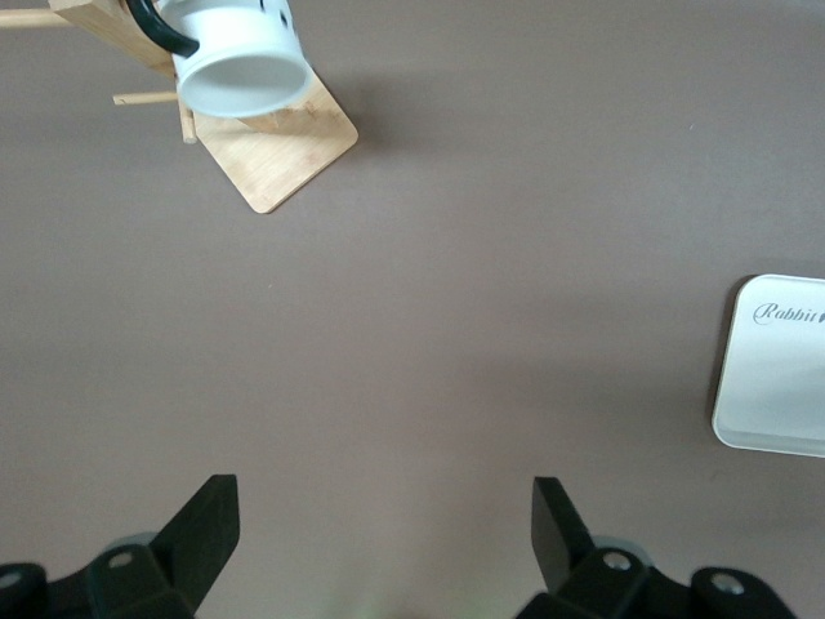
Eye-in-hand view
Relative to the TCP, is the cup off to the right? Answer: no
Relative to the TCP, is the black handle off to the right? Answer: no
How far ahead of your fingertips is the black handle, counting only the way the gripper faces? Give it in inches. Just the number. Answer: 5.6
